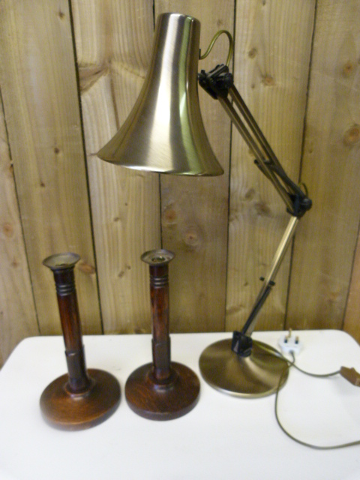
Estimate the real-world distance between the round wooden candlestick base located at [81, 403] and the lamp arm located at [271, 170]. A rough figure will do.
0.55 m.
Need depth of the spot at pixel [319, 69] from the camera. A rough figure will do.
0.90 m.
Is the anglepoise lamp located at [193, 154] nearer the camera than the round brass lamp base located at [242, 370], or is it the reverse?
The anglepoise lamp.
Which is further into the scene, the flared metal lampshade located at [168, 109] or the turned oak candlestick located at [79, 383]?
The turned oak candlestick.
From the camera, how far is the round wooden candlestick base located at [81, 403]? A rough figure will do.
0.83 m.
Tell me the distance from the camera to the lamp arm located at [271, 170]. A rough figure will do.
0.80 m.
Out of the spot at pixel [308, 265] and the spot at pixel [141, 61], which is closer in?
The spot at pixel [141, 61].
